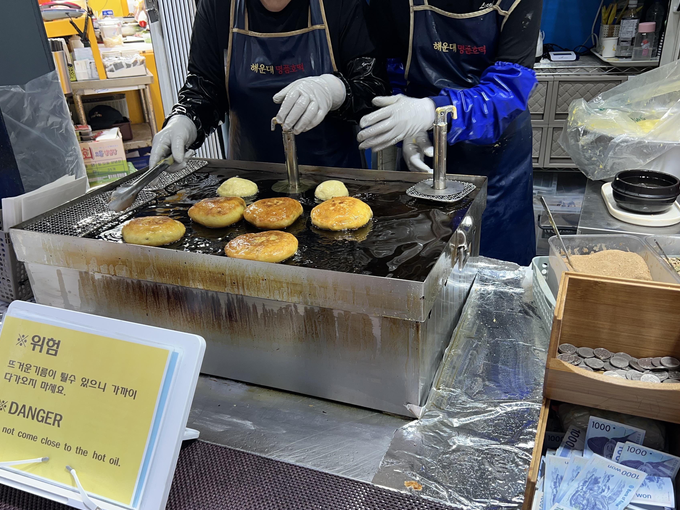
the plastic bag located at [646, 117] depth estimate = 1816 millimeters
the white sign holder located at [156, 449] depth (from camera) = 920 millimeters
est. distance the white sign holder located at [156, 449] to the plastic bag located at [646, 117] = 1490 millimeters
